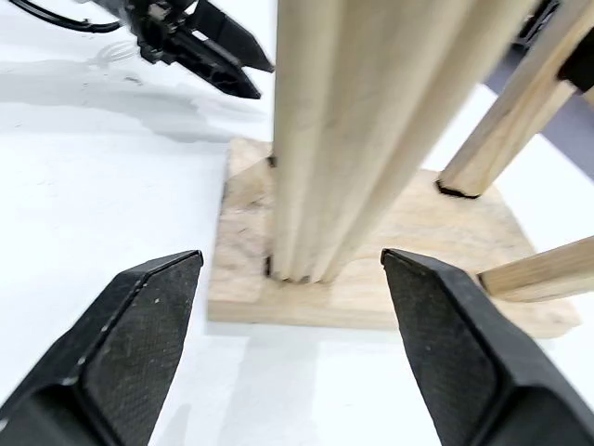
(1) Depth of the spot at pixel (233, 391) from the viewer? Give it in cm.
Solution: about 14.1 cm
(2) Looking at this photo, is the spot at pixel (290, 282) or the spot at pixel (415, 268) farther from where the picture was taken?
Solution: the spot at pixel (290, 282)
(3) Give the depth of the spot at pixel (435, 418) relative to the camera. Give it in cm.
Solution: about 6.8 cm
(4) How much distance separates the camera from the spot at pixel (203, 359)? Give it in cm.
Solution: about 14.7 cm
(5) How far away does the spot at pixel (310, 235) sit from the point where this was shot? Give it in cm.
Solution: about 11.3 cm
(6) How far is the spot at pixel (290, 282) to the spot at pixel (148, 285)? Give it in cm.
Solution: about 9.4 cm
